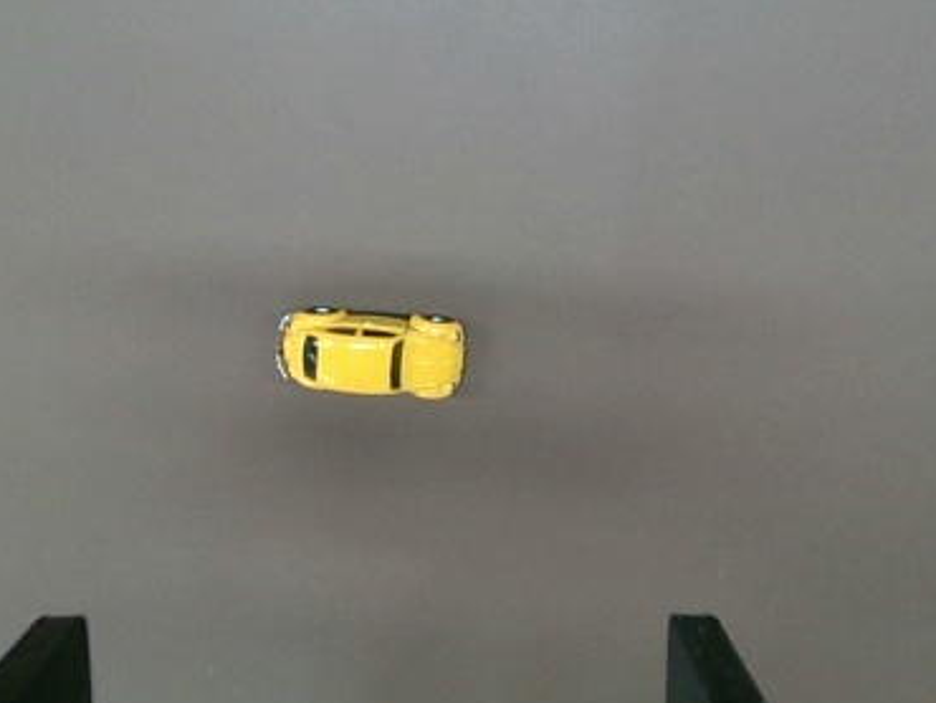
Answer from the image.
the car at (337, 350)_width	4.8 centimetres
approx. length of the car at (337, 350)	10.8 centimetres
the car at (337, 350) depth estimate	55.7 centimetres
